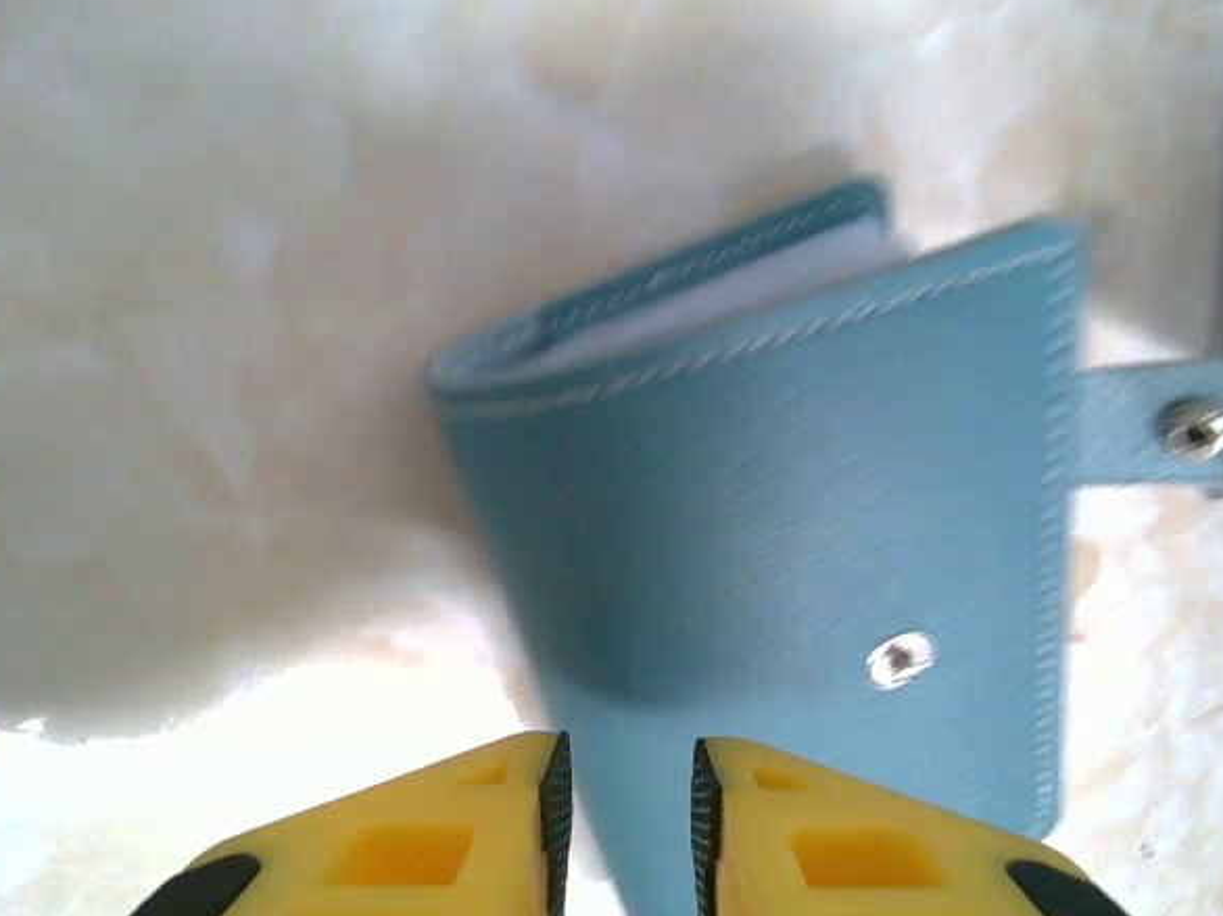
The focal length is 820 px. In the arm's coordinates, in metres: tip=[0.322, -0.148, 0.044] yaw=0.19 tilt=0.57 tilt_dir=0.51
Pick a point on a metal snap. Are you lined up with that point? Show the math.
Metal snap: at (900, 662)
Going straight down, the gripper lands at: (589, 728)
Error right in the image: about 0.038 m
Error up in the image: about 0.007 m
Image right, in the arm's axes = (cos(yaw), sin(yaw)) = (cos(0.19), sin(0.19)) = (0.982, 0.189)
Image up, in the arm's axes = (-sin(yaw), cos(yaw)) = (-0.189, 0.982)
Move = error right * image right + error up * image up = 0.038 * (0.982, 0.189) + 0.007 * (-0.189, 0.982) = (0.036, 0.014) m
Goal = tip + move = (0.322, -0.148) + (0.036, 0.014) = (0.358, -0.134) m
Length of the move = sqrt(0.036^2 + 0.014^2) = 0.039 m
Lined up (within 0.02 m)? 0.039 >= 0.02, so no
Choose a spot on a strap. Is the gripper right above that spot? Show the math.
Strap: at (1184, 422)
Going straight down, the gripper lands at: (589, 728)
Error right in the image: about 0.096 m
Error up in the image: about 0.032 m
Image right, in the arm's axes = (cos(yaw), sin(yaw)) = (cos(0.19), sin(0.19)) = (0.982, 0.189)
Image up, in the arm's axes = (-sin(yaw), cos(yaw)) = (-0.189, 0.982)
Move = error right * image right + error up * image up = 0.096 * (0.982, 0.189) + 0.032 * (-0.189, 0.982) = (0.088, 0.050) m
Goal = tip + move = (0.322, -0.148) + (0.088, 0.050) = (0.410, -0.098) m
Length of the move = sqrt(0.088^2 + 0.050^2) = 0.101 m
Lined up (within 0.02 m)? 0.101 >= 0.02, so no
